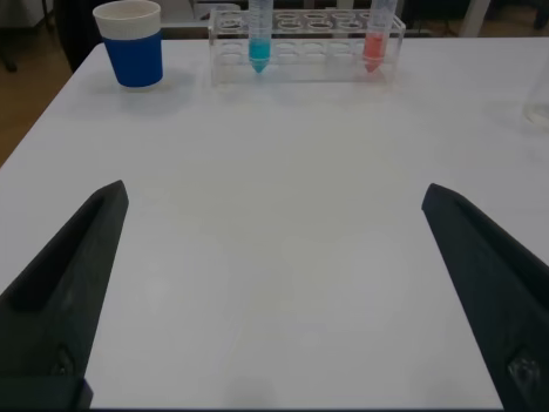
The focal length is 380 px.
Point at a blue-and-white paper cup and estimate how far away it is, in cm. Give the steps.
Location: (128, 58)
Edge pixels: (105, 45), (160, 42)
Size in pixels = sqrt((160 - 105)^2 + (45 - 42)^2) = 55 px
Actual size: about 6.4 cm
Distance from the camera = focal length * actual size / size in pixels = 380 * 6.4 / 55 = 44.2 cm
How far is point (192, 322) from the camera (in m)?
0.25
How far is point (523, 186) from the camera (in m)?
0.35
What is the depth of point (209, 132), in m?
0.41
